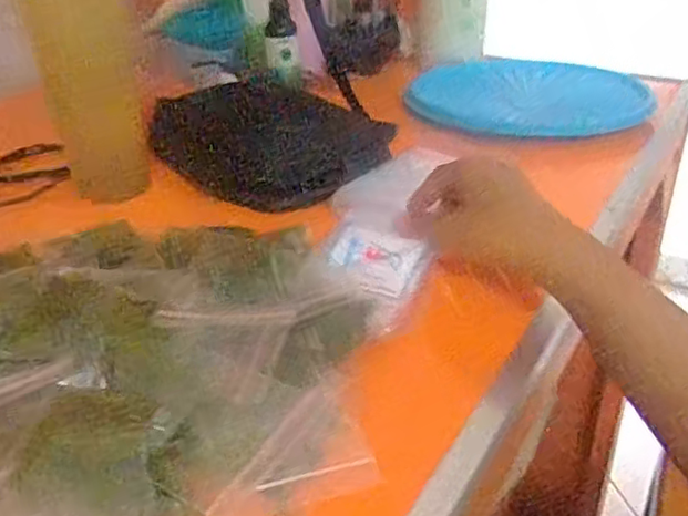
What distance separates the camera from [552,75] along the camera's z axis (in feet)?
2.270

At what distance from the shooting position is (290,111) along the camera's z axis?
0.623 m

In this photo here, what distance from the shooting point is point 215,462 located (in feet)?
0.961

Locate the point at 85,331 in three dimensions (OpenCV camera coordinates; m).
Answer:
(-0.122, 0.035, 0.338)

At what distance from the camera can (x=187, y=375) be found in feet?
1.061

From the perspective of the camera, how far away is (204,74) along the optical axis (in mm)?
663

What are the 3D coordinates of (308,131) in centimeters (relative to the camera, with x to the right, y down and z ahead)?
(-3.0, -10.8, 59.7)

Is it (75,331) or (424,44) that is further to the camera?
(424,44)

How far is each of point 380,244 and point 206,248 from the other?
10.5cm

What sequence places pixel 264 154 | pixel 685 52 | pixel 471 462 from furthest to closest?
1. pixel 685 52
2. pixel 264 154
3. pixel 471 462

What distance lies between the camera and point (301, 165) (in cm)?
56.4

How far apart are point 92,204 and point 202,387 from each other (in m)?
0.263

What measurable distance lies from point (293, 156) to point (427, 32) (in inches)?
12.43

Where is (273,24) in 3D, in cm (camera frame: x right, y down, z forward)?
(-7.0, -23.0, 69.5)

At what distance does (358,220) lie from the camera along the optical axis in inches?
18.42

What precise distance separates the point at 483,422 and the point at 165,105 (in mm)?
442

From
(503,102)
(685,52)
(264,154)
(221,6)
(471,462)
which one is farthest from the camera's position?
(685,52)

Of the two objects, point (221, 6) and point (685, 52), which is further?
point (685, 52)

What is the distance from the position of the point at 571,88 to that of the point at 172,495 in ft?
1.754

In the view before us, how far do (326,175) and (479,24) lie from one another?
0.341 meters

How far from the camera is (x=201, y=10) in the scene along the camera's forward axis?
2.451ft

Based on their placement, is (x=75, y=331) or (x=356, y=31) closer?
(x=75, y=331)

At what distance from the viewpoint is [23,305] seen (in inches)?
14.32
